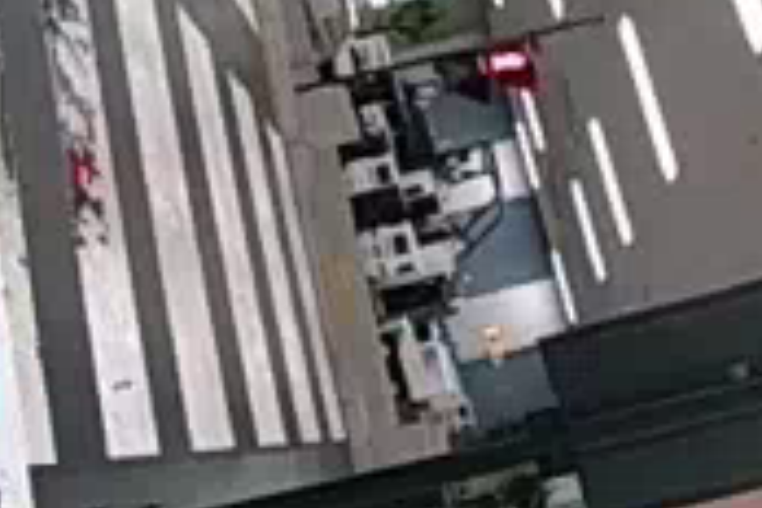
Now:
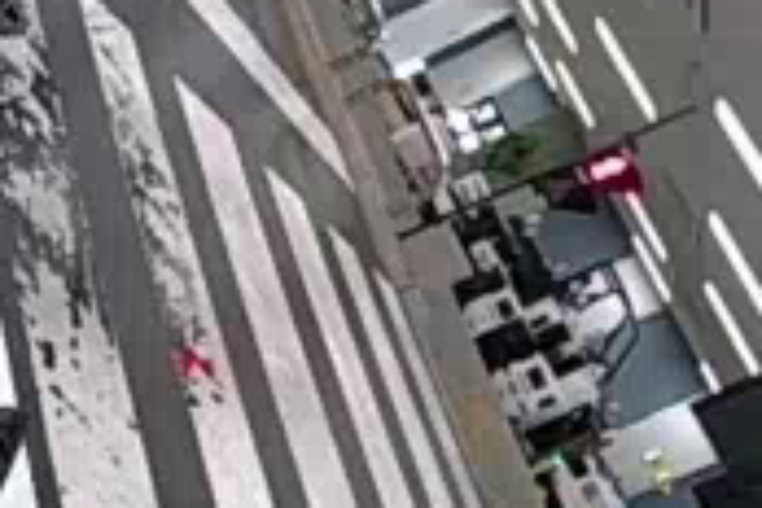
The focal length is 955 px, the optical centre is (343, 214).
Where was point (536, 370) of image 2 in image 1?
[401, 236]
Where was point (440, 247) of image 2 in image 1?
[332, 106]
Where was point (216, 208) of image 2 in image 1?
[126, 49]
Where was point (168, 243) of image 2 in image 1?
[75, 80]
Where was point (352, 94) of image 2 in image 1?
out of view
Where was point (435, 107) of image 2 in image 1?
out of view
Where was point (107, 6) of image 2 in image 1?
out of view
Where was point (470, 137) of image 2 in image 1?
out of view
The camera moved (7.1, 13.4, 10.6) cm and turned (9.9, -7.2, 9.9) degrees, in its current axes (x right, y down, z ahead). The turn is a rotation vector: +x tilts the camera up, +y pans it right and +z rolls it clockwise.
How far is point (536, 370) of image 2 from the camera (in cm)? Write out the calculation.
Same point in image 1: (401, 236)
Lens distortion: small
Without the rotation = (401, 236) rotated by (-9.9, 7.2, -9.9) degrees = (543, 383)
Disparity in y = 383 - 370 = 13 px
Pixels from centre = 383 - 214 = 169 px
Depth = (focal length * move down - pixels from centre * move ahead) / disparity = (955 * 13.4 - 169 * 10.6) / 13 = (12797 - 1791.4) / 13 = 11005.6 / 13 = 846.6 cm
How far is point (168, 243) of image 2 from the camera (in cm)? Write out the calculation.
Same point in image 1: (75, 80)
Lens distortion: small
Without the rotation = (75, 80) rotated by (-9.9, 7.2, -9.9) degrees = (197, 283)
Disparity in y = 283 - 243 = 40 px
Pixels from centre = 283 - 214 = 69 px
Depth = (focal length * move down - pixels from centre * move ahead) / disparity = (955 * 13.4 - 69 * 10.6) / 40 = (12797 - 731.4) / 40 = 12065.6 / 40 = 301.6 cm
